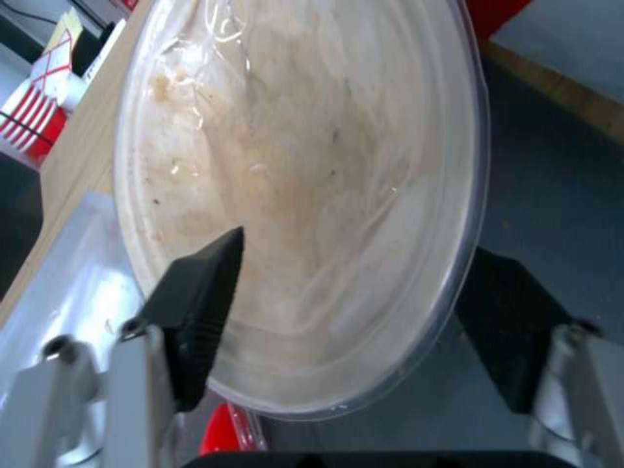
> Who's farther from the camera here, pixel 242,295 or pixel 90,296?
Pixel 90,296
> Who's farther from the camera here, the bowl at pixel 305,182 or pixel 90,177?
Pixel 90,177
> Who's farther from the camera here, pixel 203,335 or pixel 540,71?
Pixel 540,71
